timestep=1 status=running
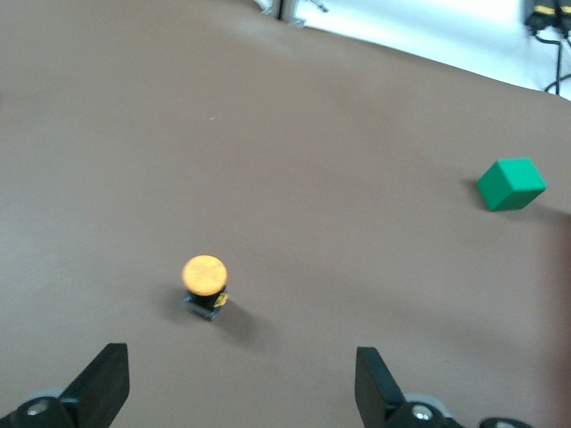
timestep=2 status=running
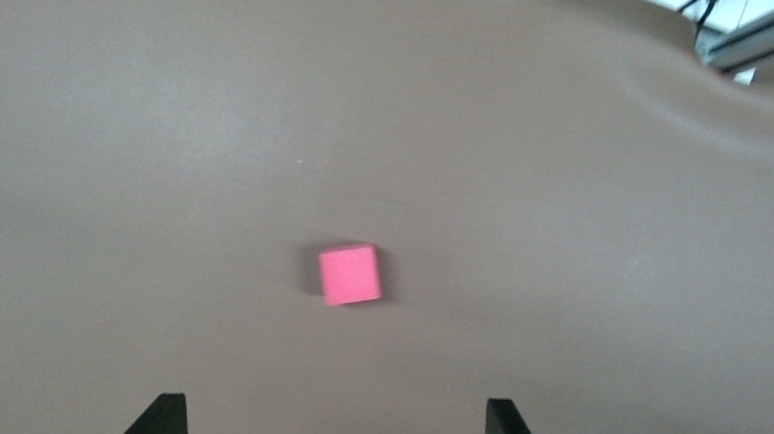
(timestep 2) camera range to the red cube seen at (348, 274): 56.6 cm.
